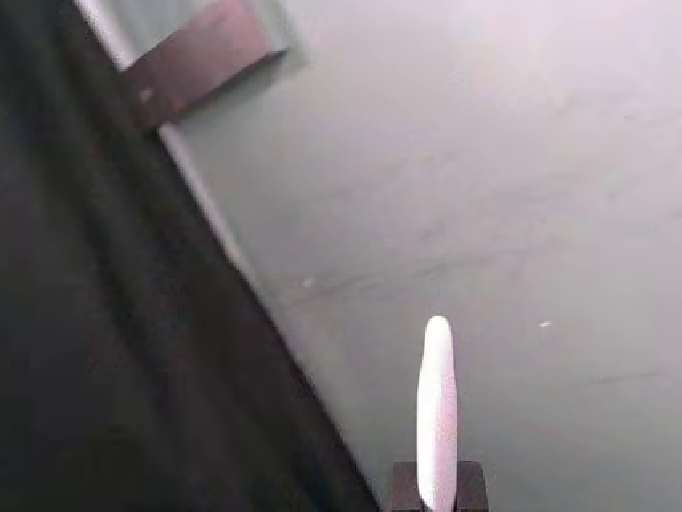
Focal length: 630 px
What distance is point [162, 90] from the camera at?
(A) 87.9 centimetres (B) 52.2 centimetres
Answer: A
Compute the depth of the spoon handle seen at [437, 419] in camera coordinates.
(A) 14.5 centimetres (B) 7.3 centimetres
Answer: A
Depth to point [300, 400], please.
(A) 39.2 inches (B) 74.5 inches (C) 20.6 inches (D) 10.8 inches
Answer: A
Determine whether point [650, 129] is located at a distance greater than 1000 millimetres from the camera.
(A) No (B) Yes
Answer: A
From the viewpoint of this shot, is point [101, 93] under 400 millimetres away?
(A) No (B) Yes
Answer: A
